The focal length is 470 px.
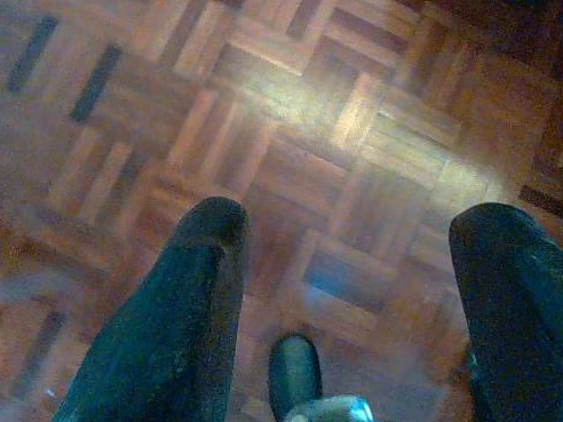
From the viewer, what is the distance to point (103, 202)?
0.67m

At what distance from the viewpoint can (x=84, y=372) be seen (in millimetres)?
63

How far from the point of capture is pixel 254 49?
0.69 metres

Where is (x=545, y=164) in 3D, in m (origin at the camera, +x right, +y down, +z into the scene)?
(0.405, -0.072, 0.681)

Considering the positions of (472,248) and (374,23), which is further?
(374,23)

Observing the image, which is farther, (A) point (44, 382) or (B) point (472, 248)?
(A) point (44, 382)

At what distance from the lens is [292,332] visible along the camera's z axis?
0.66m

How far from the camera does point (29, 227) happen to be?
672mm

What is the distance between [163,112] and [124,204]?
0.465 ft

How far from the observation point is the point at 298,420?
415 mm

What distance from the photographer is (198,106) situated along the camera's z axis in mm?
683

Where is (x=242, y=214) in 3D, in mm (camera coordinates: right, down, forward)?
(-8, 1, 103)

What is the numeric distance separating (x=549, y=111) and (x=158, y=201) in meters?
0.61

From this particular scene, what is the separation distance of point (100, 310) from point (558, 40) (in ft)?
2.62

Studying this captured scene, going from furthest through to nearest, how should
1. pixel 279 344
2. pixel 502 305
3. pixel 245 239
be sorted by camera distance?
pixel 279 344
pixel 245 239
pixel 502 305

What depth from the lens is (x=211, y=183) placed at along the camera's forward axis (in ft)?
2.21

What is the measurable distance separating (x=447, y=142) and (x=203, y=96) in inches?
14.54

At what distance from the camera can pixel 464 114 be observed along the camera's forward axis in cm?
68.6

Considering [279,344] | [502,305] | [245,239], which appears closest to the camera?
[502,305]

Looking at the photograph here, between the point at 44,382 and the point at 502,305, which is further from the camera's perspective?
the point at 44,382

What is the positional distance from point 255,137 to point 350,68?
178 mm

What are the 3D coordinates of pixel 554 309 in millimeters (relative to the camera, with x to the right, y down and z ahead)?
(38, 14, 62)

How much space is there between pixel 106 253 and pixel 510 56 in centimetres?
67.1
